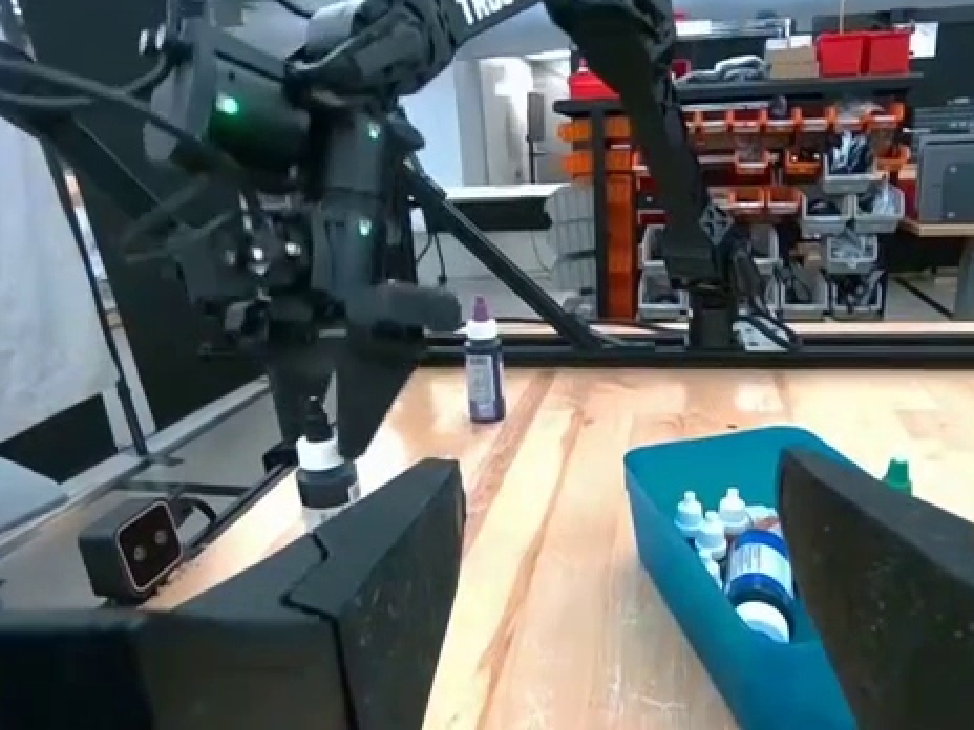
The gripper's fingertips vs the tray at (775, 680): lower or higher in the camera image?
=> Higher
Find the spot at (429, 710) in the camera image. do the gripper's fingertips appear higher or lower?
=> Higher
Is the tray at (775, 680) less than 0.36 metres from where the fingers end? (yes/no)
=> Yes
